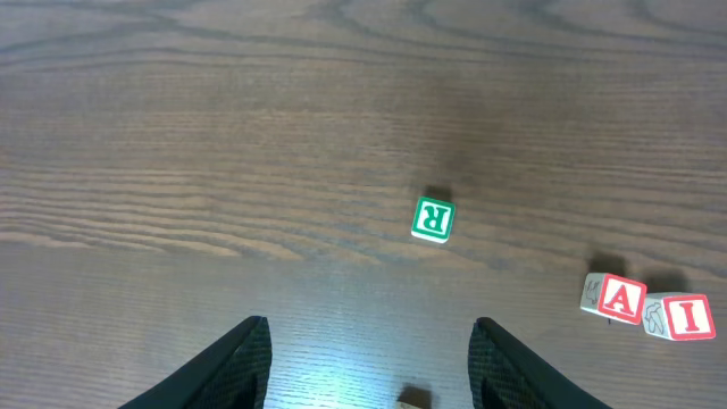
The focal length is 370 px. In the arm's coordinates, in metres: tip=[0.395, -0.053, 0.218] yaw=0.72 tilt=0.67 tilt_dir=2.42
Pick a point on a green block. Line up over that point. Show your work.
Green block: pixel (435, 210)
Going straight down, the gripper lands at: (391, 298)
Gap right in the image ~ 0.036 m
Gap up in the image ~ 0.070 m
Image right, in the arm's axes = (cos(yaw), sin(yaw)) = (cos(0.72), sin(0.72)) = (0.752, 0.659)
Image up, in the arm's axes = (-sin(yaw), cos(yaw)) = (-0.659, 0.752)
Move = gap right * image right + gap up * image up = 0.036 * (0.752, 0.659) + 0.070 * (-0.659, 0.752) = (-0.019, 0.076) m
Target = tip + move = (0.395, -0.053) + (-0.019, 0.076) = (0.376, 0.023) m
Distance to move = sqrt((-0.019)**2 + 0.076**2) = 0.078 m
Lined up to begin with (within 0.02 m)? 0.078 >= 0.02, so no
